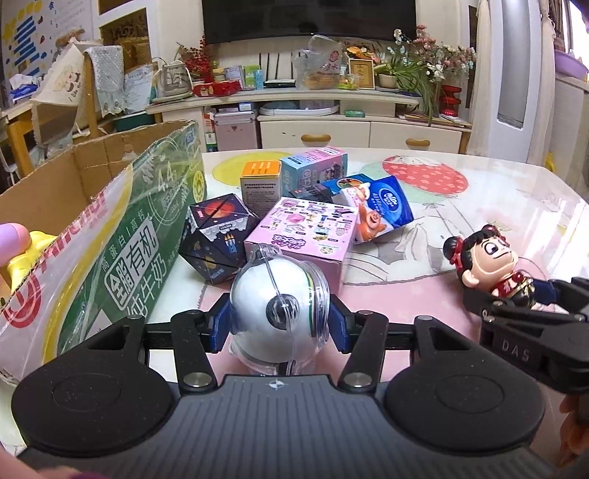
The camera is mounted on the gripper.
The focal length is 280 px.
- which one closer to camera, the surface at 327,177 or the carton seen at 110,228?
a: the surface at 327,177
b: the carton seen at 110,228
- b
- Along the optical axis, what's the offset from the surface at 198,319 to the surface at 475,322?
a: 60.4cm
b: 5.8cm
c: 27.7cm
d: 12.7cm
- b
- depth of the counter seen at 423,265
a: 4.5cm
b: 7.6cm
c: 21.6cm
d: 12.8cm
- c
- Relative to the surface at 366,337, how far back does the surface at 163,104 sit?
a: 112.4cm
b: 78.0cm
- a
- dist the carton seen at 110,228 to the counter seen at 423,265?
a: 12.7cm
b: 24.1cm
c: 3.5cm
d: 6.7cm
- b
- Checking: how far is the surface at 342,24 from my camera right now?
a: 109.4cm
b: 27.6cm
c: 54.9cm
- a
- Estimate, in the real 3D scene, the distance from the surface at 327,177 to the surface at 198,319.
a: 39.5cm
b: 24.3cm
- b
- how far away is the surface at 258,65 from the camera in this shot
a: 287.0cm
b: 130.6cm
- b
